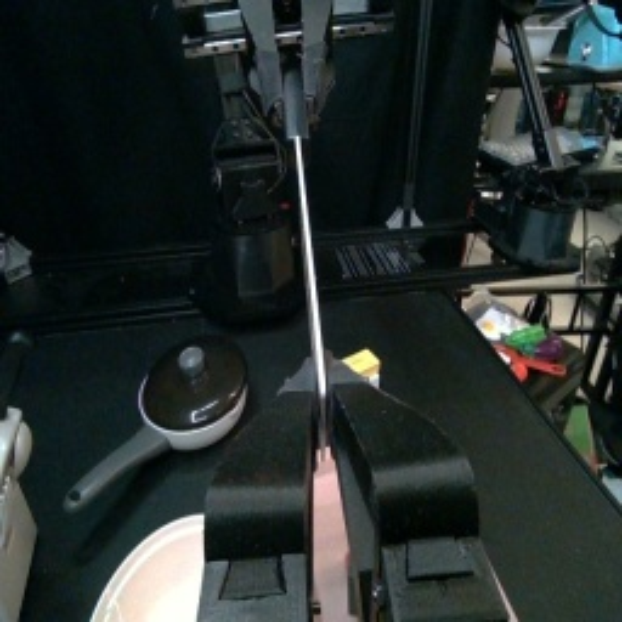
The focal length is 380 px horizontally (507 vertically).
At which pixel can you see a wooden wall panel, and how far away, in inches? I can't see the wooden wall panel here.
At what distance from the camera does the small dark pan appear? A rough figure will do. 16 in
